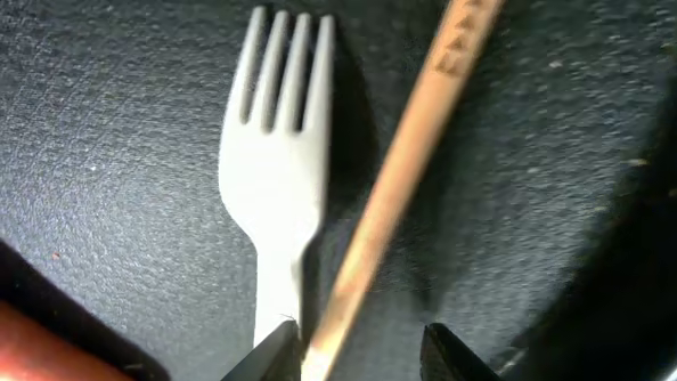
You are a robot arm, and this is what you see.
- I'm teleoperating. How do I nudge the gripper in its own frame to get to the white plastic fork seen at [277, 160]? Report lengths in centimetres.
- Left: 2 cm, up: 4 cm, forward: 1 cm.
